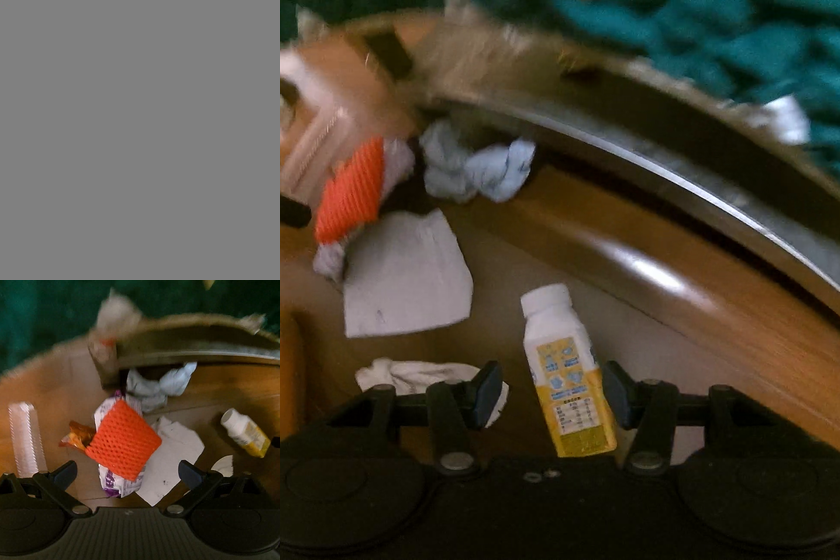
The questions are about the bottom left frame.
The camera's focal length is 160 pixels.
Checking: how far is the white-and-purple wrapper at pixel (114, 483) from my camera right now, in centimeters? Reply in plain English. Measured from the camera, the white-and-purple wrapper at pixel (114, 483) is 24.6 cm away.
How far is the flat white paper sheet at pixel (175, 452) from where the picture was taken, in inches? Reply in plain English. Along the camera's viewing axis, the flat white paper sheet at pixel (175, 452) is 11.7 in out.
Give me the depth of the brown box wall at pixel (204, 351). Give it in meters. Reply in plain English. The brown box wall at pixel (204, 351) lies at roughly 0.213 m from the camera.
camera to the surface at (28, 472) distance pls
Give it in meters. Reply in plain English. The surface at (28, 472) lies at roughly 0.239 m from the camera.
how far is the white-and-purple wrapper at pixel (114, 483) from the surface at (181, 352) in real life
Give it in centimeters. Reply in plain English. A straight line from the surface at (181, 352) to the white-and-purple wrapper at pixel (114, 483) would be 22.3 cm long.
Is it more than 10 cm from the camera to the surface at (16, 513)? No.
